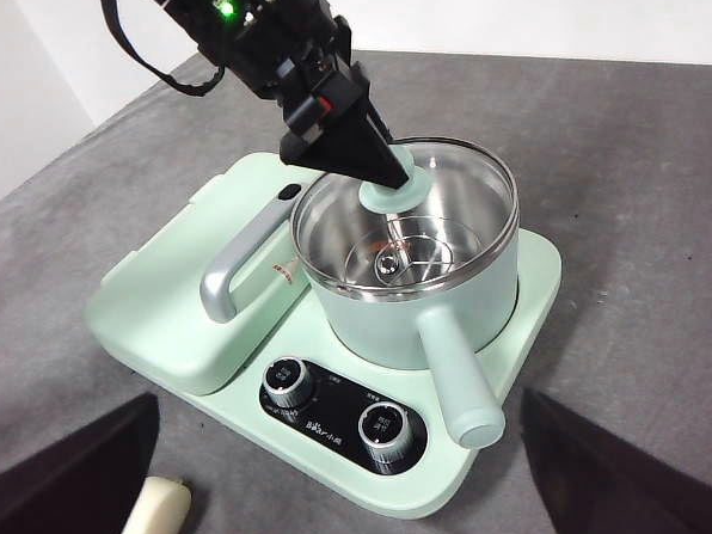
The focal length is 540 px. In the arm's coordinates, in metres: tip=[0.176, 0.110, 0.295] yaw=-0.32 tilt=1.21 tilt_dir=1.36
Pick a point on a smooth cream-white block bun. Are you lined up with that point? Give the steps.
Smooth cream-white block bun: pixel (160, 508)
Where the gripper would land if it went straight down: below the picture
Offset right in the picture ≈ -0.203 m
Offset up in the picture ≈ 0.105 m
Picture right, in the arm's axes = (cos(yaw), sin(yaw)) = (cos(-0.32), sin(-0.32)) = (0.949, -0.315)
Picture up, in the arm's axes = (-sin(yaw), cos(yaw)) = (0.315, 0.949)
Move = offset right * picture right + offset up * picture up = -0.203 * (0.949, -0.315) + 0.105 * (0.315, 0.949) = (-0.160, 0.164) m
New position = tip + move = (0.176, 0.110) + (-0.160, 0.164) = (0.016, 0.274) m
Distance to move = sqrt((-0.160)^2 + 0.164^2) = 0.229 m
Lined up (within 0.02 m)? 0.229 >= 0.02, so no
